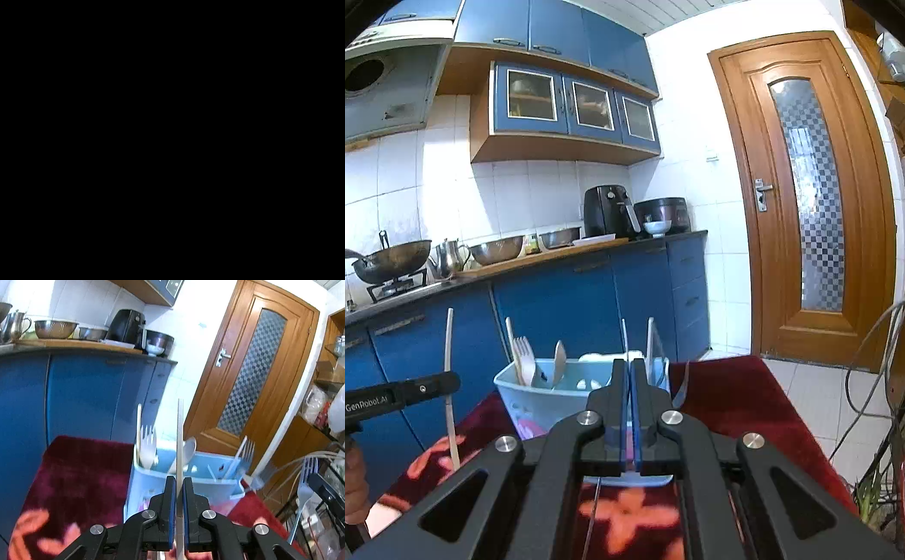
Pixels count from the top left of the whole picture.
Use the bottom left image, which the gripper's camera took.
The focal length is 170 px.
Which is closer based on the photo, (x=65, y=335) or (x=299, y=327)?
(x=65, y=335)

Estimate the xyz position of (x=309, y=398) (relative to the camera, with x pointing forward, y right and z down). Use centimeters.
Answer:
(102.2, 109.6, -21.0)

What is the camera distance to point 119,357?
0.754 metres

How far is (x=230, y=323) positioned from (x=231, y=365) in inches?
15.76

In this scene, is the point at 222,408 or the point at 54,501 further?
the point at 222,408

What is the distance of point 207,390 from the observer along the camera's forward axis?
1.521 m

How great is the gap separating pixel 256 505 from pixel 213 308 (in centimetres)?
159.7

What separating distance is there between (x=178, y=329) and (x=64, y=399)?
4.209 ft

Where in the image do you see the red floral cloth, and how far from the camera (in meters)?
(78, 475), 0.303 meters

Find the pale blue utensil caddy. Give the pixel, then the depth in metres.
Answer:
[152, 486], 0.195 metres

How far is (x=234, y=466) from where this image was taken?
283 mm

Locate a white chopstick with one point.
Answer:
(180, 431)

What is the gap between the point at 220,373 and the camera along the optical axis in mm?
1444

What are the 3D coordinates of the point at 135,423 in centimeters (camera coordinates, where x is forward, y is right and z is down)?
(129.5, -28.5, 2.4)

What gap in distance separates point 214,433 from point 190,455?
4.682 ft

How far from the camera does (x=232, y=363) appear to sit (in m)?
1.390

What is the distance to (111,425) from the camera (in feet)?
3.154

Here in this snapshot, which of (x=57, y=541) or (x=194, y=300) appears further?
(x=194, y=300)

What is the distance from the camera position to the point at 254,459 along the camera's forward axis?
1.533 meters

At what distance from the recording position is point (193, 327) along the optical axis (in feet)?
4.619
